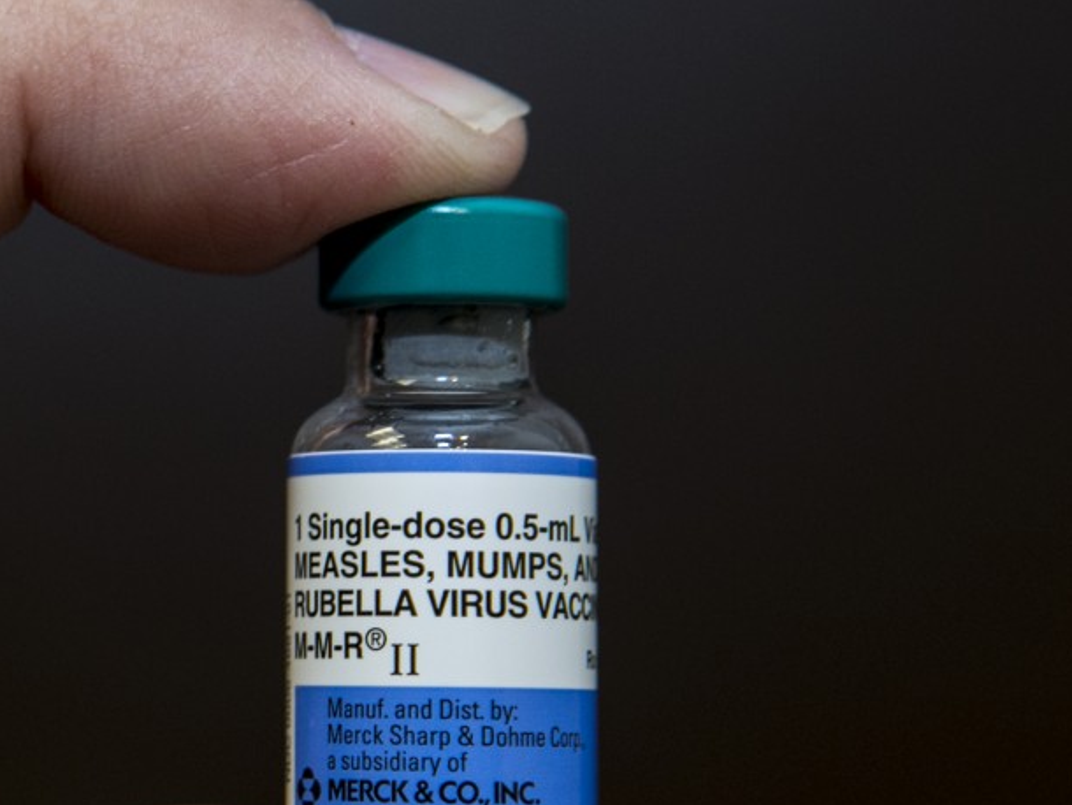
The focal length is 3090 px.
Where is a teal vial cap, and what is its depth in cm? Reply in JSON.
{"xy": [450, 255], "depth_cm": 16.8}
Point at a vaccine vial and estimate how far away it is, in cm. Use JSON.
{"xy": [443, 580], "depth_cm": 16.4}
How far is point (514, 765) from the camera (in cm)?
16.4
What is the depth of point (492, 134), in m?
0.17
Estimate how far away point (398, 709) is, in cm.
16.4
